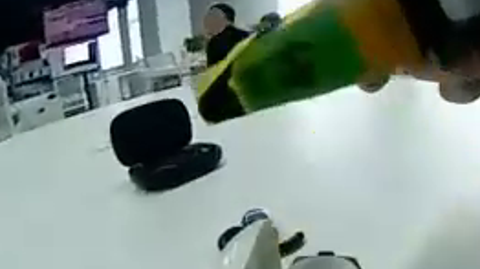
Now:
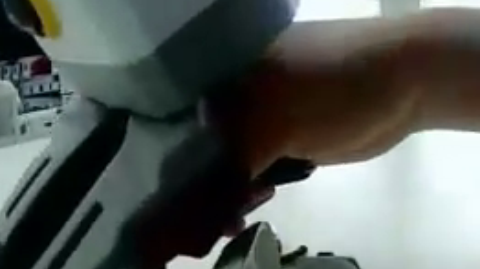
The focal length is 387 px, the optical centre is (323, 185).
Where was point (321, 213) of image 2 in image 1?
[313, 191]
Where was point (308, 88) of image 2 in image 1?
moved
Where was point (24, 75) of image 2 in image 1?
[14, 64]
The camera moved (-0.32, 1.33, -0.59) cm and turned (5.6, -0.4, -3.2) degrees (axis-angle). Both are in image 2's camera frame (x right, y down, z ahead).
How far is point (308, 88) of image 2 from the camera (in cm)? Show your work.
Match in image 1: it moved, so can't triangulate
Estimated depth ≈ 11.4 cm
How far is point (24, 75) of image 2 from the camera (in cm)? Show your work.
Match in image 1: (14, 64)
Lens distortion: too large to triangulate
Estimated depth ≈ 449.3 cm
